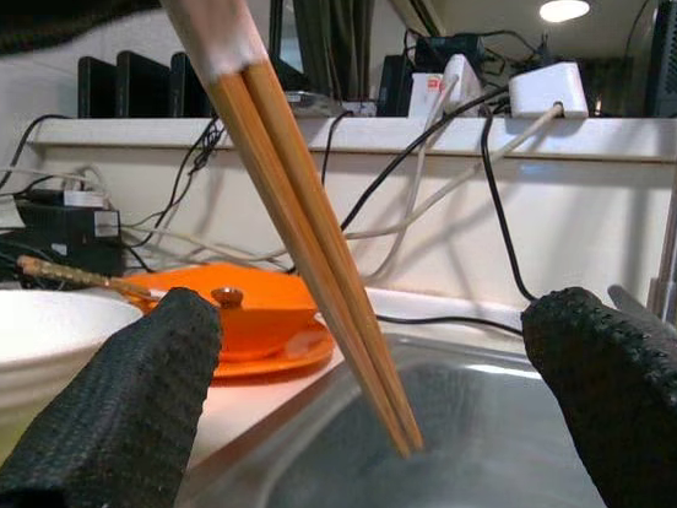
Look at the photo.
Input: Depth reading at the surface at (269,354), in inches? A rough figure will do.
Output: 16
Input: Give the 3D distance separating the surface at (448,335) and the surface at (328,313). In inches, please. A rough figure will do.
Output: 17
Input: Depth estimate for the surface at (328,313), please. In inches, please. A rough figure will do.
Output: 5
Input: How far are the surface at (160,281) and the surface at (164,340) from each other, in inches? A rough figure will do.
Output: 16
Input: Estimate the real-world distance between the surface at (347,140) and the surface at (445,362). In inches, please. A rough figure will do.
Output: 11
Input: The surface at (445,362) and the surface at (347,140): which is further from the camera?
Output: surface at (347,140)
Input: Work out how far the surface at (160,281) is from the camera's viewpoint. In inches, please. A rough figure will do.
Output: 18
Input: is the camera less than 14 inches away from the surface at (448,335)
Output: no
